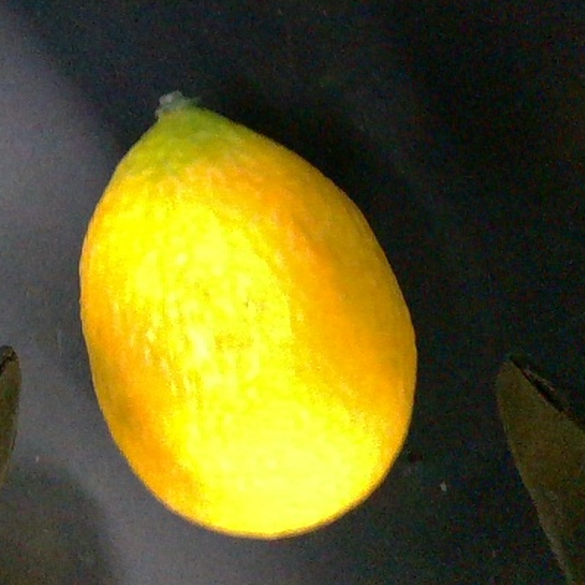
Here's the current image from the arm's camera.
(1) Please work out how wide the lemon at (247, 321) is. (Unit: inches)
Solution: 2.6in
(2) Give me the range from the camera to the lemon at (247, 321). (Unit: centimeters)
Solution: Somewhere near 9.0cm.
